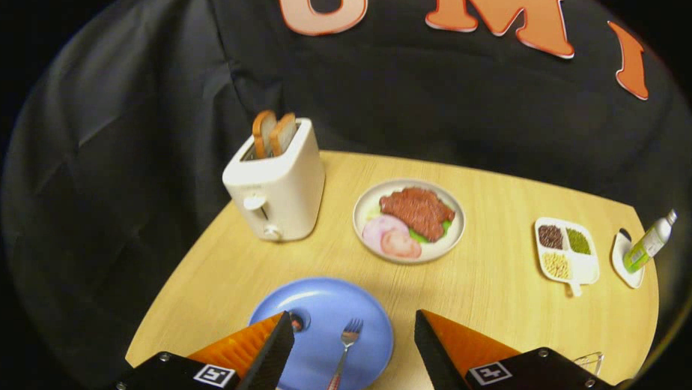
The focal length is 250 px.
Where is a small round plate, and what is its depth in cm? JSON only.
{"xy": [383, 233], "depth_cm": 41.6}
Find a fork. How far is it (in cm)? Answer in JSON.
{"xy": [353, 328], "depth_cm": 30.1}
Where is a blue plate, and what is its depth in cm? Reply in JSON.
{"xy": [327, 301], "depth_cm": 33.6}
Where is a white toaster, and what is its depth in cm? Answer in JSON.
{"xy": [274, 184], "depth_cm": 33.1}
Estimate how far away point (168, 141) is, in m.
0.591
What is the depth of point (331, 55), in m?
0.497
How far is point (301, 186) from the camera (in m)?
0.370
